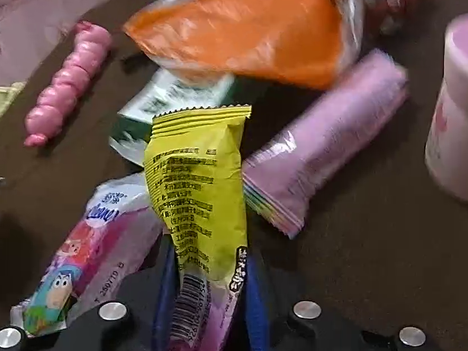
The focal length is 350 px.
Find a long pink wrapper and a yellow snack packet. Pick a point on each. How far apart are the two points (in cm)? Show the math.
Long pink wrapper: pixel (286, 172), depth: about 14.3 cm
Yellow snack packet: pixel (193, 157), depth: about 11.1 cm
Difference in the image plane: about 3.8 cm
Depth difference = 14.3 - 11.1 = 3.2 cm
Total distance = sqrt(difference in the image plane^2 + depth difference^2) = sqrt(3.8^2 + 3.2^2) = 5.0 cm
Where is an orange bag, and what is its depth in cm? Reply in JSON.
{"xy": [274, 23], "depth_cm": 18.7}
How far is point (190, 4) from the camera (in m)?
0.232
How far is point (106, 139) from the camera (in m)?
0.236
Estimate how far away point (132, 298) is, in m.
0.084
